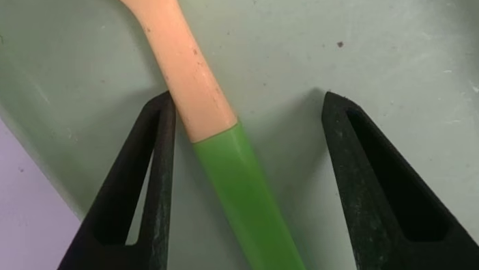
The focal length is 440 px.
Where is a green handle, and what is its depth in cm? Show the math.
Pixel: (224, 152)
Endpoints: (245, 255), (289, 234)
Apparent span = √((289 - 245)² + (255 - 234)²) = 49 px
Physical span ≈ 1.4 cm
Distance from the camera = focal length × physical span / apparent span = 440 × 1.4 / 49 = 12.6 cm
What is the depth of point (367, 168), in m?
0.09
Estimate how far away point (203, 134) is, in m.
0.12
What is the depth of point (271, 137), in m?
0.13
